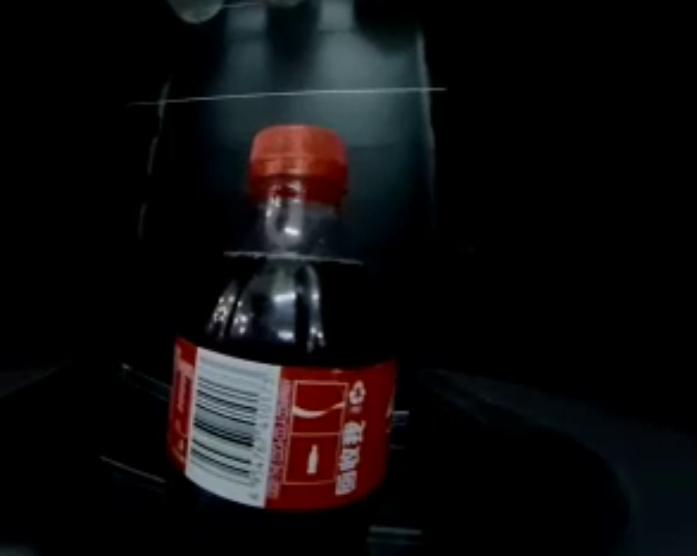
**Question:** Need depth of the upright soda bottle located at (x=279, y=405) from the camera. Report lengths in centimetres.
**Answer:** 7.1 cm.

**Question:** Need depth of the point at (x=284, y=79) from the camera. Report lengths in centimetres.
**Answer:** 30.4 cm.

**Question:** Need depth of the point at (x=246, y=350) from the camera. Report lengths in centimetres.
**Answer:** 8.8 cm.

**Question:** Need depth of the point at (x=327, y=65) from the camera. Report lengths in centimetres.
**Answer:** 30.1 cm.

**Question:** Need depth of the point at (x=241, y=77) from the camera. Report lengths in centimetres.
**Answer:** 30.7 cm.

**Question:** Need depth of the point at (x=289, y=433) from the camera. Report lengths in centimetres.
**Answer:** 7.1 cm.

